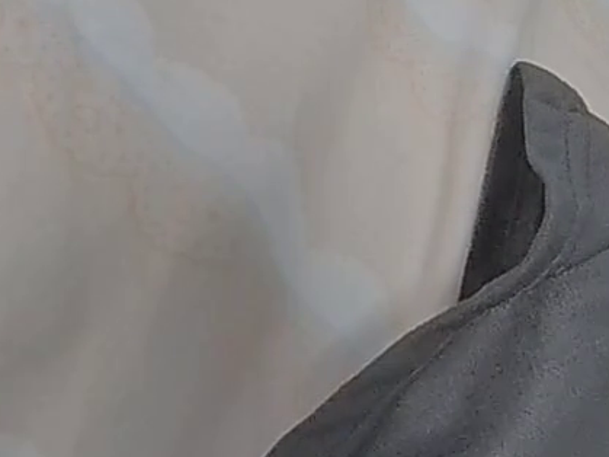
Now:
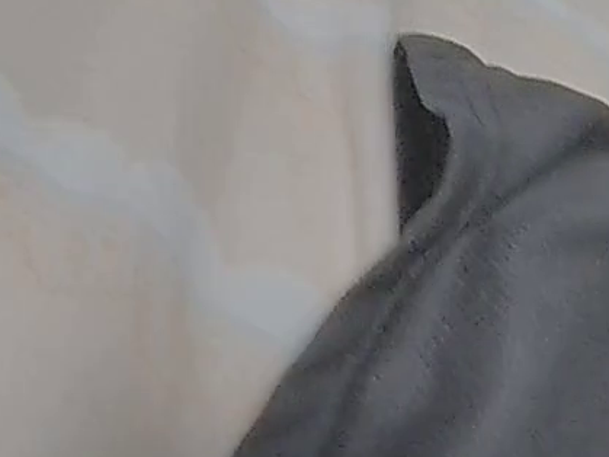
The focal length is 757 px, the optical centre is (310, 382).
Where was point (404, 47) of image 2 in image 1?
[522, 77]
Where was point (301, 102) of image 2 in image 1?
[412, 101]
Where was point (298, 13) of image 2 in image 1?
[432, 6]
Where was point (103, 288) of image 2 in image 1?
[196, 249]
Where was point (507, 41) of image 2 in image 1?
out of view
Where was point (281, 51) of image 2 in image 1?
[406, 43]
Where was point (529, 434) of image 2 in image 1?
out of view
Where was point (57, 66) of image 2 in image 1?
[195, 8]
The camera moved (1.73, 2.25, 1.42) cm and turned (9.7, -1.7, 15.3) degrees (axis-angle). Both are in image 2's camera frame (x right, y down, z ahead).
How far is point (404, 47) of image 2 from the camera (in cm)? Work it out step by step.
In image 1: (522, 77)
Lens distortion: too large to triangulate
Estimated depth ≈ 17.3 cm
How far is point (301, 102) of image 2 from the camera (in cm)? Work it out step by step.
In image 1: (412, 101)
Lens distortion: too large to triangulate
Estimated depth ≈ 16.8 cm
